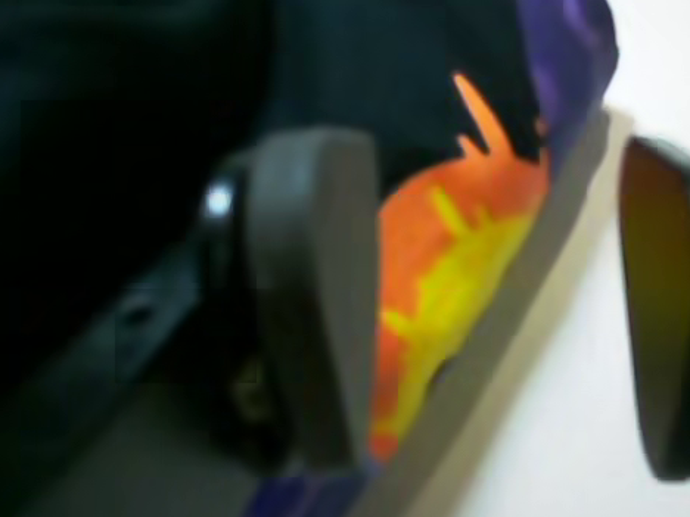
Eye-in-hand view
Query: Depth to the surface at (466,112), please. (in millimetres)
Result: 185 millimetres
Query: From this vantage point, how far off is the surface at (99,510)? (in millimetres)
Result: 71 millimetres
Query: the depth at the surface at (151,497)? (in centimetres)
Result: 7.8 centimetres
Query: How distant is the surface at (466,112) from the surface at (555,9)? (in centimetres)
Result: 4.1 centimetres
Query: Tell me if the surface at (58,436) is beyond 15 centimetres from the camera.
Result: No
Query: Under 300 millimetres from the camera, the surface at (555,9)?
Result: Yes
